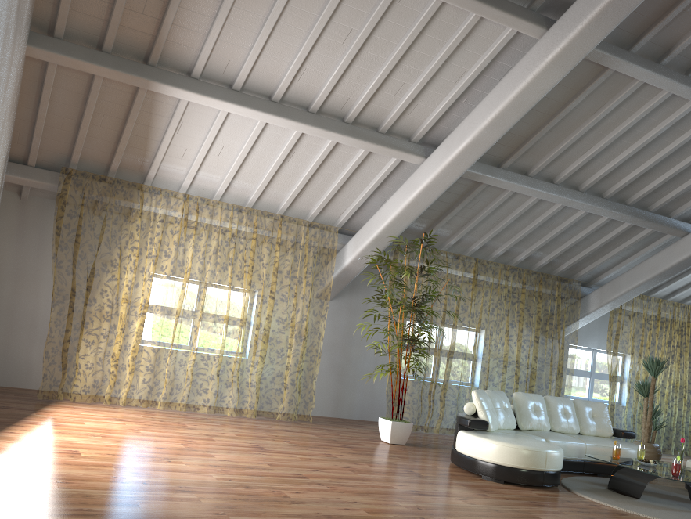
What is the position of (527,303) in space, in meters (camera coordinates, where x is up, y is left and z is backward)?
(-0.95, -3.93, -15.11)

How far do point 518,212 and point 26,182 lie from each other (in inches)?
241

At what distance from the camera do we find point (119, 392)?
1435cm

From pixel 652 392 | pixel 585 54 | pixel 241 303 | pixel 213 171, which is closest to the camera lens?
pixel 585 54

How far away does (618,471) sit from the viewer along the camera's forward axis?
6753 mm

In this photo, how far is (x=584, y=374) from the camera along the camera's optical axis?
1237 centimetres

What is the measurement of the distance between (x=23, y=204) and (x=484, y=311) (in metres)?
9.57

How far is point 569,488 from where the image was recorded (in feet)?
21.7

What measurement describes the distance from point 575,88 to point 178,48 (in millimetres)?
4132

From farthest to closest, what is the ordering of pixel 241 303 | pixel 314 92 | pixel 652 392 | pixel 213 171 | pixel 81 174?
1. pixel 81 174
2. pixel 241 303
3. pixel 652 392
4. pixel 213 171
5. pixel 314 92

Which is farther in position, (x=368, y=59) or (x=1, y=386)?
(x=1, y=386)

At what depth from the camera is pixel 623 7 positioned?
5.83 meters

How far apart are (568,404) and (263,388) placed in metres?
6.92

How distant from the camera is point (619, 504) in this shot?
6144mm

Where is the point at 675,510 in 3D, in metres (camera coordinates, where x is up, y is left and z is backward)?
(-2.23, -2.93, -6.25)

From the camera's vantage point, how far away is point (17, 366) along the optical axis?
813 cm

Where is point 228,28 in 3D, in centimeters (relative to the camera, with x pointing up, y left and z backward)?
(213, 108, -638)

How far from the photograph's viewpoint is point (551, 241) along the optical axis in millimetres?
10200

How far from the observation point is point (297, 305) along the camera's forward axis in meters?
13.9

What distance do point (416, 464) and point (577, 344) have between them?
20.7 feet

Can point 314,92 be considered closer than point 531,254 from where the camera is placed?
Yes

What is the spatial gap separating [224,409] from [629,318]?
10.2m

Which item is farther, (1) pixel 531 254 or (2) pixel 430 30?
(1) pixel 531 254
